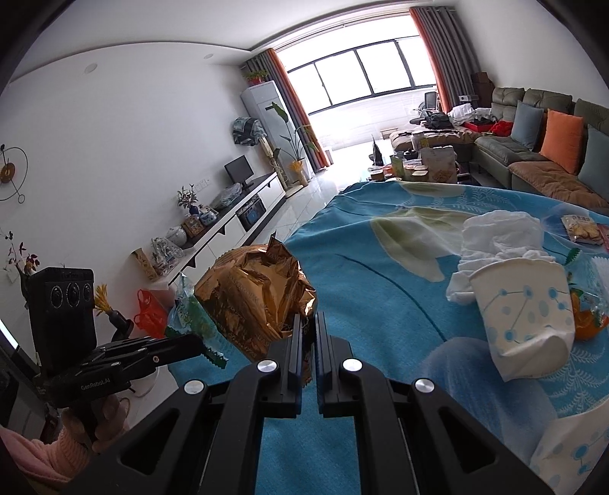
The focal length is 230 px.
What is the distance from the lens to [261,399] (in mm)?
67

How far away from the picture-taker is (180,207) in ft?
6.38

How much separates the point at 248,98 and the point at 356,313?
11.997 feet

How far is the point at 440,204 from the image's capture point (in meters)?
0.29

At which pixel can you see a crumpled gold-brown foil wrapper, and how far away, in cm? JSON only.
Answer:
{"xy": [255, 293], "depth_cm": 13.0}

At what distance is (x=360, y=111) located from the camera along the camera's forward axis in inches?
152.58

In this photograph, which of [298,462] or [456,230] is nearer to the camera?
[298,462]

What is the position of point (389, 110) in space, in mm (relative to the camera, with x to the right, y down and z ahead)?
(1628, -2993, 3658)

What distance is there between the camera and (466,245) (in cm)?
20.3

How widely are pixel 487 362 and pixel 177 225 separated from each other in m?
2.25

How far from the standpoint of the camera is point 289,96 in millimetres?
2920

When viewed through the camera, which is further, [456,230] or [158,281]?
[158,281]

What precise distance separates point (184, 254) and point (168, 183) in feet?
2.48

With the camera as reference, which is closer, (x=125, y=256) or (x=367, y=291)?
(x=367, y=291)

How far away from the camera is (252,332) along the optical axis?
4.96 inches

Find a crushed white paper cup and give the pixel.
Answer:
(525,308)

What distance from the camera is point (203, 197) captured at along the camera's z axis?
222.0 centimetres

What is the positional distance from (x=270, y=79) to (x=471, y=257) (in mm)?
3874

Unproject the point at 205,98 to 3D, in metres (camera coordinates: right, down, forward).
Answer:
(-1.266, -2.067, 2.196)

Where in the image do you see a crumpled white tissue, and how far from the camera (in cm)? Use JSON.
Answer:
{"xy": [499, 236], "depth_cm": 16.2}
